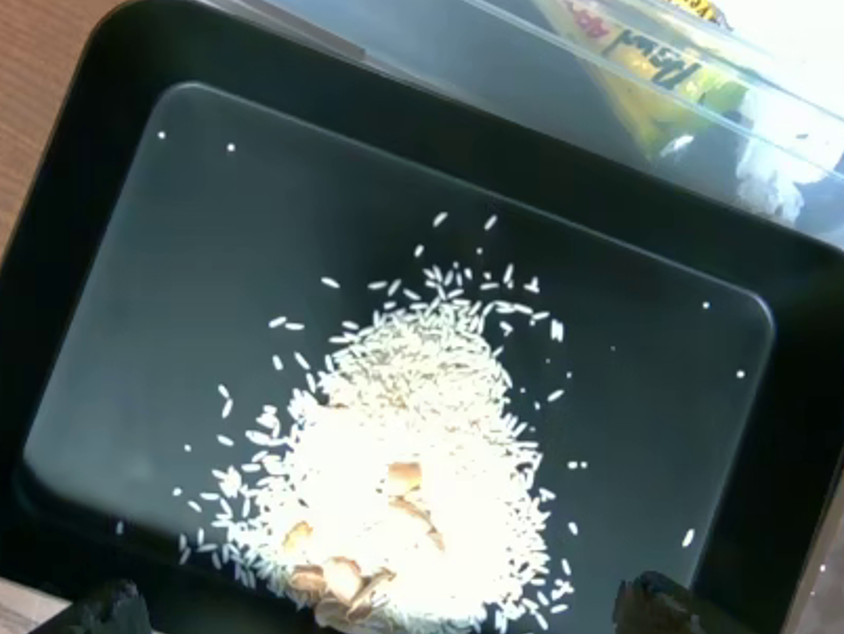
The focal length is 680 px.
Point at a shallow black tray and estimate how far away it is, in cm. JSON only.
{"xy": [183, 238], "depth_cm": 24.6}
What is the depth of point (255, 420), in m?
0.24
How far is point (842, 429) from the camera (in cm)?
21.8
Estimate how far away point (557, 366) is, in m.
0.25
